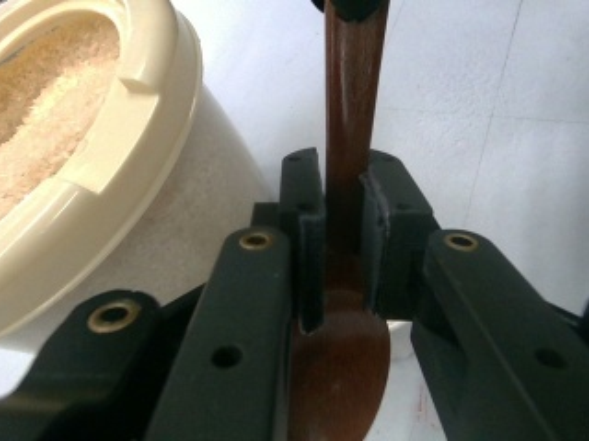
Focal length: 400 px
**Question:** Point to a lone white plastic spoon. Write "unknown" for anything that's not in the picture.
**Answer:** unknown

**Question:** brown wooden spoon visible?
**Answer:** yes

